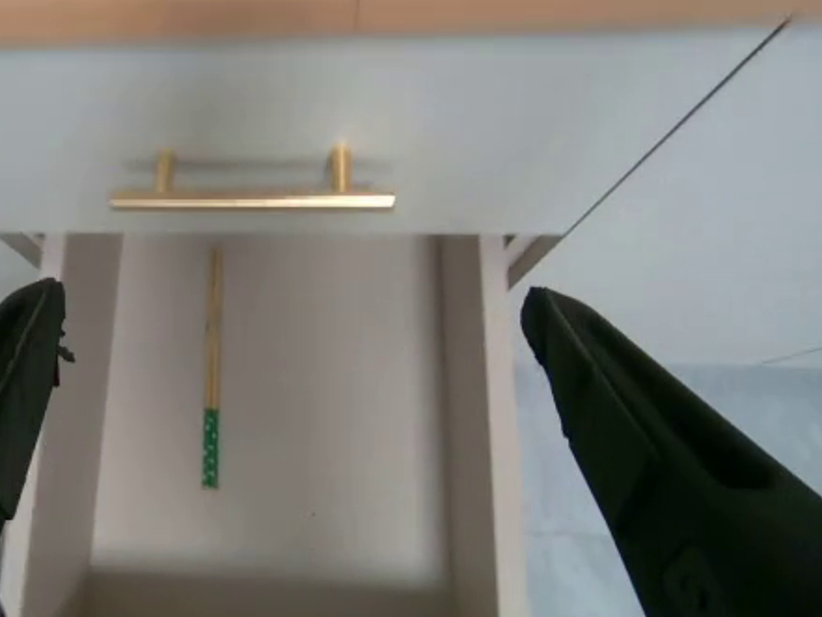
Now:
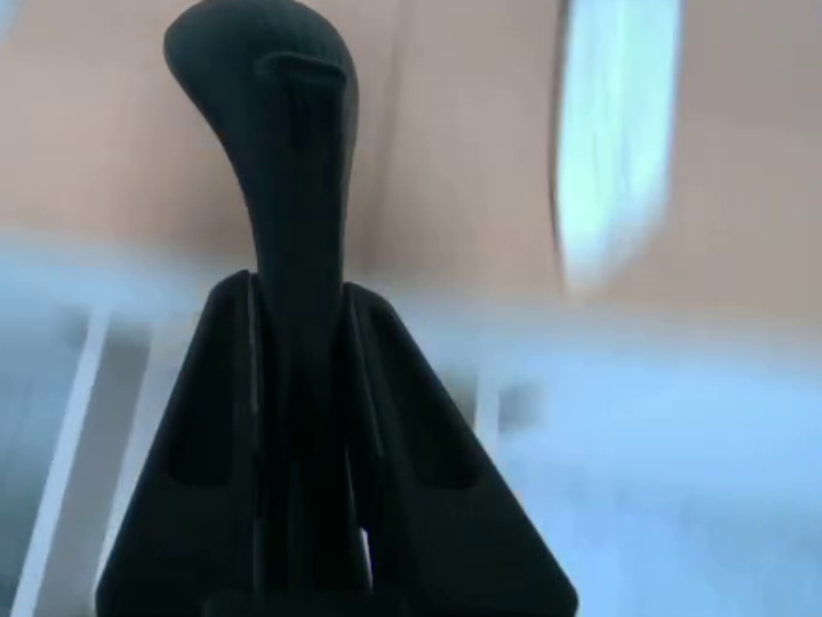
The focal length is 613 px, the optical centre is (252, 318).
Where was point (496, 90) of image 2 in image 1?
out of view
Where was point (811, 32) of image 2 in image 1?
out of view
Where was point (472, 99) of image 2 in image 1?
out of view
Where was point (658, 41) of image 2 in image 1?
out of view
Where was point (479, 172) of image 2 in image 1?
out of view
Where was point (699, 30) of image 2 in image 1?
out of view
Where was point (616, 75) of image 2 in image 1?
out of view
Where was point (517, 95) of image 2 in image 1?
out of view
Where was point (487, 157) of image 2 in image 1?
out of view
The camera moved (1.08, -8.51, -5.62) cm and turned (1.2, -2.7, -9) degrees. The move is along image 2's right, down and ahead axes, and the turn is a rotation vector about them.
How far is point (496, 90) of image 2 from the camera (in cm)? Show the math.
Same point in image 1: out of view, so can't triangulate
Estimated depth ≈ 27.9 cm
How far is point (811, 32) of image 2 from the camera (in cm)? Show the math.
Same point in image 1: out of view, so can't triangulate
Estimated depth ≈ 27.8 cm
